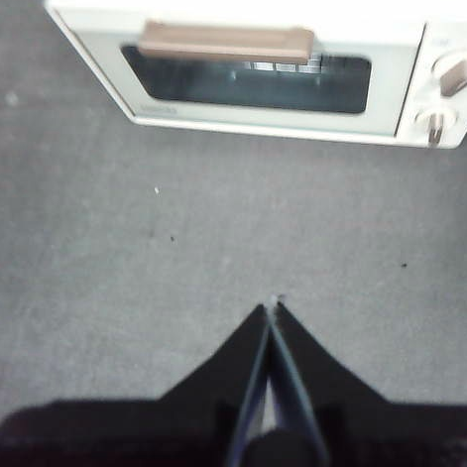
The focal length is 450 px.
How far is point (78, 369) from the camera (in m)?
0.451
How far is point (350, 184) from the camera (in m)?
0.486
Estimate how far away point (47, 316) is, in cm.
47.1
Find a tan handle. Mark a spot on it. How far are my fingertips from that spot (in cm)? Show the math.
Where the fingertips would meet: pixel (273, 313), depth ~ 13.4 cm
Tan handle: pixel (207, 43), depth ~ 33.5 cm
Forward = object depth - fingertip depth = 33.5 - 13.4 = 20.1 cm
Right of the fingertips ~ -4.9 cm
Down from the fingertips ~ -16.4 cm
Distance = sqrt(forward**2 + right**2 + down**2) = sqrt(20.1**2 + (-4.9)**2 + (-16.4)**2) = 26.4 cm
